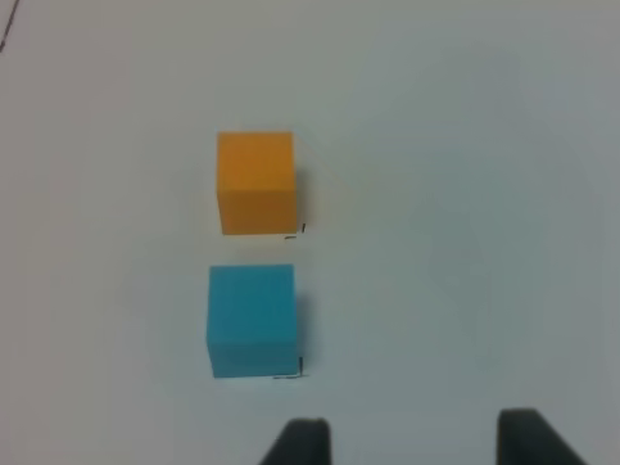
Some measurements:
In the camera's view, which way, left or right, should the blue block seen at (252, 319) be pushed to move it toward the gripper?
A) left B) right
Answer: B
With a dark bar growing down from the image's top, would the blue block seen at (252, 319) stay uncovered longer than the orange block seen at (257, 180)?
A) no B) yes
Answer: B
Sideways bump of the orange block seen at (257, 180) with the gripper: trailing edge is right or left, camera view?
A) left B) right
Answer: B
